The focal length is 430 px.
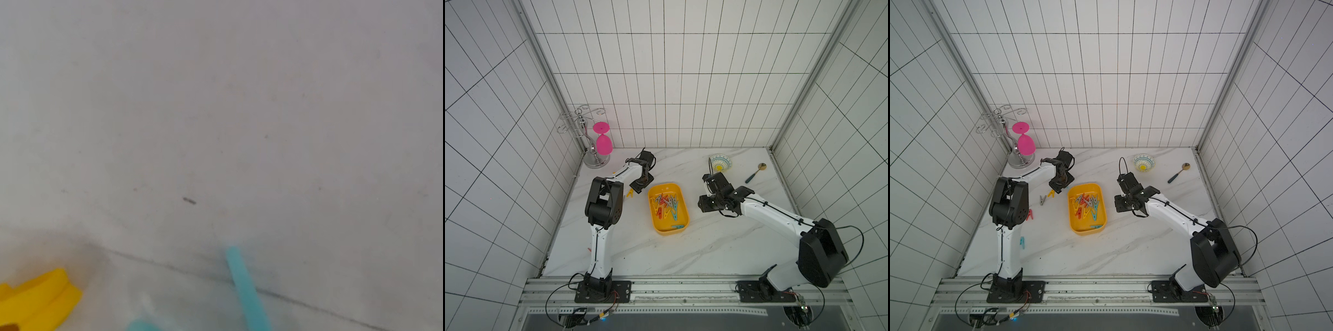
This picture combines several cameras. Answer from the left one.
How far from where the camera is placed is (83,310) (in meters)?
0.099

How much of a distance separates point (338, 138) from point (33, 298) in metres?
0.075

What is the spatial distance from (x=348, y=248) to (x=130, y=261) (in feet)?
0.172

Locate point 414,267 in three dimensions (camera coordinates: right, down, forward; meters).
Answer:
(0.049, 0.024, 0.107)

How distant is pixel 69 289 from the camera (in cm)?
9.4

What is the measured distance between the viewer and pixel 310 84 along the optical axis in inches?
3.95

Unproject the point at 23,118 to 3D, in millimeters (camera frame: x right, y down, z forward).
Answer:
(-42, -9, 94)

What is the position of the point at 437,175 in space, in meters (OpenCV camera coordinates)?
(0.053, 0.003, 0.106)

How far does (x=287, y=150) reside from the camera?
0.101m

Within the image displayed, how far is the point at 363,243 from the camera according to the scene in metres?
0.105

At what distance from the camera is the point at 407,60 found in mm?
102

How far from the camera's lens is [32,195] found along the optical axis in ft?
0.315

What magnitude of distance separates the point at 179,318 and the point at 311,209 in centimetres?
4.0

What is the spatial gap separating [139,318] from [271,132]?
2.02 inches

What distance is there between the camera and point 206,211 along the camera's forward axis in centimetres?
10.0

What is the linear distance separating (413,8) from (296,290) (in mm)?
67

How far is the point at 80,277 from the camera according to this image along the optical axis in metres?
0.099

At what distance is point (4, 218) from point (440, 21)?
0.350 feet
